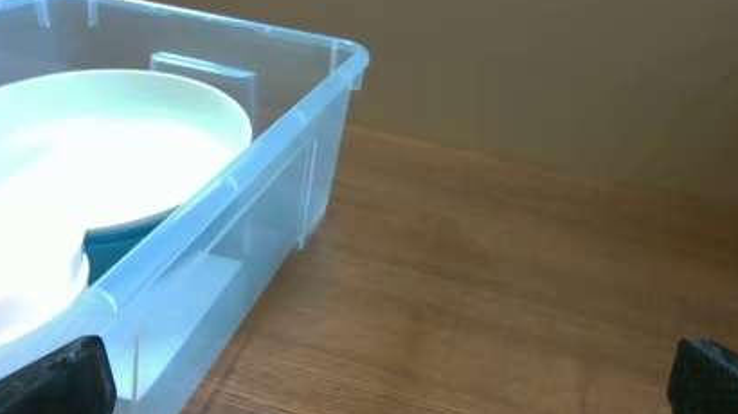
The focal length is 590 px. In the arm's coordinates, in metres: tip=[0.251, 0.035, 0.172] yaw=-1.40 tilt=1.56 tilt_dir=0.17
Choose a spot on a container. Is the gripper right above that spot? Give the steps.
Container: pixel (166, 305)
Going straight down, the gripper lands: below the image
Error right in the image: about -0.076 m
Error up in the image: about 0.095 m
Image right, in the arm's axes = (cos(yaw), sin(yaw)) = (cos(-1.40), sin(-1.40)) = (0.170, -0.985)
Image up, in the arm's axes = (-sin(yaw), cos(yaw)) = (0.985, 0.170)
Move = error right * image right + error up * image up = -0.076 * (0.170, -0.985) + 0.095 * (0.985, 0.170) = (0.081, 0.091) m
Goal = tip + move = (0.251, 0.035) + (0.081, 0.091) = (0.332, 0.126) m
Distance to move = sqrt(0.081^2 + 0.091^2) = 0.122 m
Lined up (within 0.02 m)? 0.122 >= 0.02, so no
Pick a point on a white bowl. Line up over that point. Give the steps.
White bowl: pixel (110, 139)
Going straight down, the gripper lands: below the image
Error right in the image: about -0.205 m
Error up in the image: about 0.327 m
Image right, in the arm's axes = (cos(yaw), sin(yaw)) = (cos(-1.40), sin(-1.40)) = (0.170, -0.985)
Image up, in the arm's axes = (-sin(yaw), cos(yaw)) = (0.985, 0.170)
Move = error right * image right + error up * image up = -0.205 * (0.170, -0.985) + 0.327 * (0.985, 0.170) = (0.287, 0.258) m
Goal = tip + move = (0.251, 0.035) + (0.287, 0.258) = (0.538, 0.293) m
Distance to move = sqrt(0.287^2 + 0.258^2) = 0.386 m
Lined up to begin with (within 0.02 m)? 0.386 >= 0.02, so no
